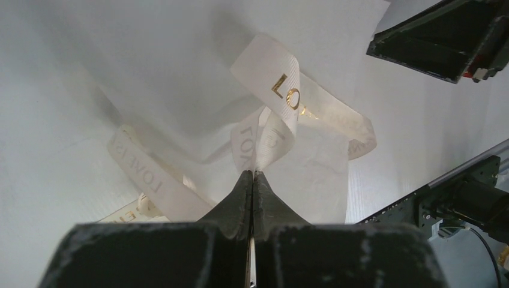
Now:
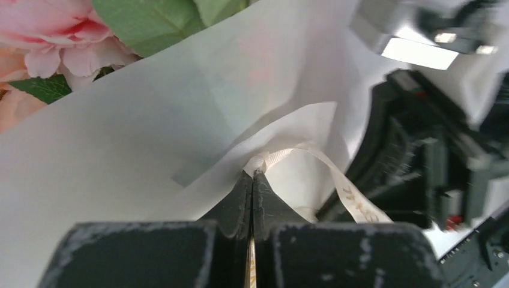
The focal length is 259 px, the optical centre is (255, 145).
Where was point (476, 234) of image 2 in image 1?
[414, 196]
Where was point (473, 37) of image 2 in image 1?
out of view
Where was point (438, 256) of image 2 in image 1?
[381, 207]
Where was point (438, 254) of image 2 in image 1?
[381, 204]
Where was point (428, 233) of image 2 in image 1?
[378, 183]
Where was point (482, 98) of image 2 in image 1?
out of view
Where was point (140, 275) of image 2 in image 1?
on the gripper
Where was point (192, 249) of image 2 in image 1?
on the gripper
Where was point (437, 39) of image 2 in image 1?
out of view
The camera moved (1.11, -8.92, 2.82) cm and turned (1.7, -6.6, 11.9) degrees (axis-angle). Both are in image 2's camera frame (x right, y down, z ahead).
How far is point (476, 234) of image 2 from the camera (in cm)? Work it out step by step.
In image 1: (414, 196)
Lens distortion: small
Without the rotation = (414, 196) rotated by (-1.7, 6.6, -11.9) degrees = (468, 168)
Shift in y = 168 − 234 = -66 px
Pixels from centre = 168 − 145 = 23 px
Depth = (focal length × move down − pixels from centre × move ahead) / shift = (259 × (-8.92) − 23 × 2.82) / (-66) = (-2310.28 − 64.86) / (-66) = -2375.14 / (-66) = 36.0 cm
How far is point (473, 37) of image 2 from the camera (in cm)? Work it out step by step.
In image 1: out of view, so can't triangulate
Depth by eye ≈ 10.0 cm
